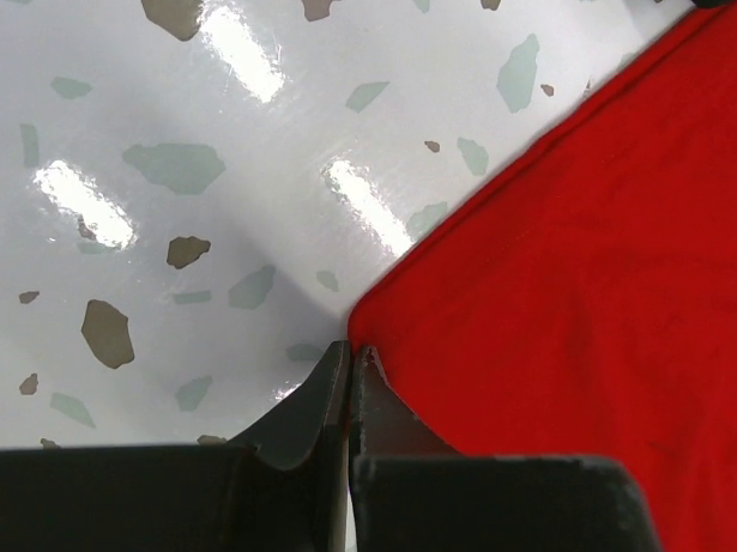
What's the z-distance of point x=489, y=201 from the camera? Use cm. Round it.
15 cm
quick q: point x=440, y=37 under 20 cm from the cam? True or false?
true
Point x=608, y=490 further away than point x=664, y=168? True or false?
false
